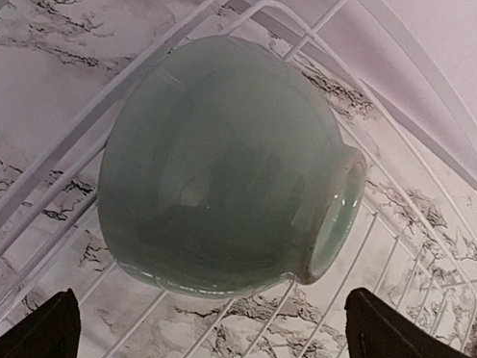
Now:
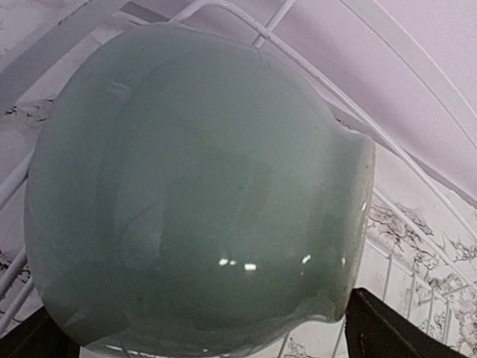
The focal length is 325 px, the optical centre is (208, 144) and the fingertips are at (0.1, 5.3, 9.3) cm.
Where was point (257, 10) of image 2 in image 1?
[309, 8]
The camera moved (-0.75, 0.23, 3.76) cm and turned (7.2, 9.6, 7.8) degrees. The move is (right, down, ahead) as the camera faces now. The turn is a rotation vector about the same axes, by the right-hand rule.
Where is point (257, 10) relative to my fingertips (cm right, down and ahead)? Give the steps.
Same point in image 1: (309, 8)
Lens distortion: too large to triangulate
Depth by eye ≈ 21.5 cm
Right of the camera ≈ 3.4 cm
Down from the camera ≈ -9.5 cm
From the fingertips = (right, down, depth) - fingertips = (3.4, -9.5, 21.5) - (0.1, 5.3, 9.3) = (3.3, -14.8, 12.2) cm
Between the fingers? no
